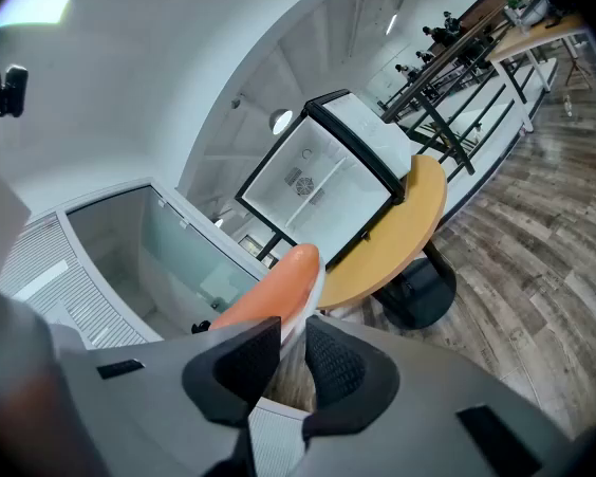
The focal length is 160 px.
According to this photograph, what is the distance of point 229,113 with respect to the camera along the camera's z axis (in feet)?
7.860

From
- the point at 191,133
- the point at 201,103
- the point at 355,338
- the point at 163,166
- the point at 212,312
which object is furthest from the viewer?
the point at 212,312

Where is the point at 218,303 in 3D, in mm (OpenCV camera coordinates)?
(-1003, 815, 1810)

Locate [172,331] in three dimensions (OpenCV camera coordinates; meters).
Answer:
(-2.361, 1.768, 2.301)

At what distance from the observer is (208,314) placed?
1.936m

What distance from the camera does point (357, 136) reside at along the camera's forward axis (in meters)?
0.463

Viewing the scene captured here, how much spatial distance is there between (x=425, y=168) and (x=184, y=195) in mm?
2183

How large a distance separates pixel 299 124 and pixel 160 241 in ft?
6.545

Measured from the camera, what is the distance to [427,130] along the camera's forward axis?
3265mm

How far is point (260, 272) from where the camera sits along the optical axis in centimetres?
149.9

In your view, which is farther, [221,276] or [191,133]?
[221,276]

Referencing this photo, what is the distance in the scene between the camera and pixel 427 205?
0.407 metres

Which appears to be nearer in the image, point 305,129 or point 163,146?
point 305,129

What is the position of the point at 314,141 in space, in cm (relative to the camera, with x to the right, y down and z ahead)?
(7.2, -42.6, 63.4)

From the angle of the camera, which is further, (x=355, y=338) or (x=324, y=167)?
(x=324, y=167)

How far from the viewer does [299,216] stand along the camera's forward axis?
0.786 meters

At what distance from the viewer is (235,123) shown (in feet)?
8.978

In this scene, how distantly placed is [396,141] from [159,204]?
2.032 meters

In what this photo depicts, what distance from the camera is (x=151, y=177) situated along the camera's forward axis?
1.246 metres

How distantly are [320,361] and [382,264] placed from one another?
0.415 meters

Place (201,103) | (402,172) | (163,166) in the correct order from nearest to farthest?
(402,172) < (201,103) < (163,166)

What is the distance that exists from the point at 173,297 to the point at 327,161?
102.65 inches

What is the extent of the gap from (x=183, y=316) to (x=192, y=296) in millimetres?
651
